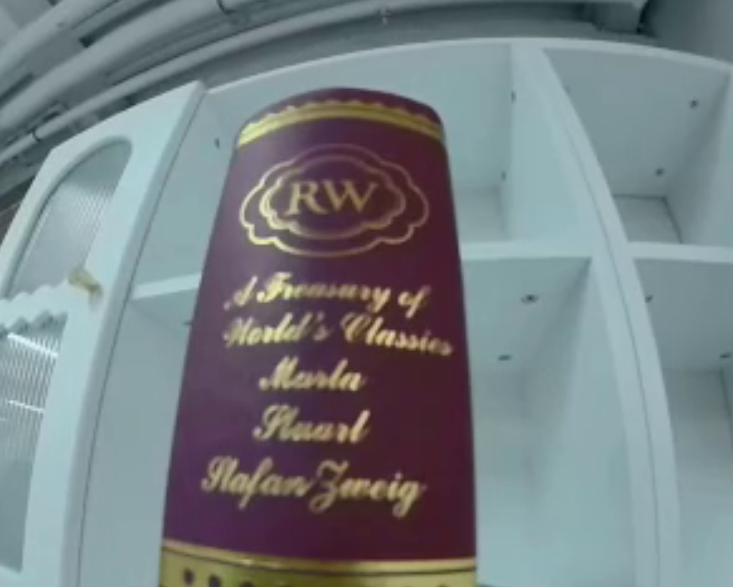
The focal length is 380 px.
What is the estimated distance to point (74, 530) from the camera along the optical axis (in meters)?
0.207

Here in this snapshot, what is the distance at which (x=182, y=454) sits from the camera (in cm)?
5.8

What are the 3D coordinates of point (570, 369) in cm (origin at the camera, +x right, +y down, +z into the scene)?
(17.1, 5.6, 29.4)

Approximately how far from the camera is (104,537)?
230 millimetres

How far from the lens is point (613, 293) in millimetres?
238

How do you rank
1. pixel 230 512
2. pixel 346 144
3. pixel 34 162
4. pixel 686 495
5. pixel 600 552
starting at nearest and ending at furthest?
pixel 230 512 < pixel 346 144 < pixel 600 552 < pixel 686 495 < pixel 34 162

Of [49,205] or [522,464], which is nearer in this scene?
[522,464]

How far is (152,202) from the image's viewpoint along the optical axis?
1.236ft

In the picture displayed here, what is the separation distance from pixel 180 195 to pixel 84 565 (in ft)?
1.270

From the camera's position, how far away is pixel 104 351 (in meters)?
0.285

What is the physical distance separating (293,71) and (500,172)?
1.046 ft

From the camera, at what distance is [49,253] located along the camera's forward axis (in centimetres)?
38.6

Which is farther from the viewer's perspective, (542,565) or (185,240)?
(185,240)

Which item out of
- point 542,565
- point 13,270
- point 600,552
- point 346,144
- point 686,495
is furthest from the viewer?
point 13,270

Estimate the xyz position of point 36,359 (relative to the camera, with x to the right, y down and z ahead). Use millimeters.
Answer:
(-326, 45, 303)

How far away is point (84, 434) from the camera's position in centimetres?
24.4

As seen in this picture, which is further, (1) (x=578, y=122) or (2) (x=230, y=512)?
(1) (x=578, y=122)

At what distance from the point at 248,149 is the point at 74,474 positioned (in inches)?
11.42

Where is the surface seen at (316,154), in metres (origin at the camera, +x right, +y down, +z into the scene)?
(-0.010, -0.029, 0.081)

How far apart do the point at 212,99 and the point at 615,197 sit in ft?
2.009

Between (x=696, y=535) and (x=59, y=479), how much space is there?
667 millimetres

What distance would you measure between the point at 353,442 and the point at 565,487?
1.061 ft

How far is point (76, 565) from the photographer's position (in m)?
0.196
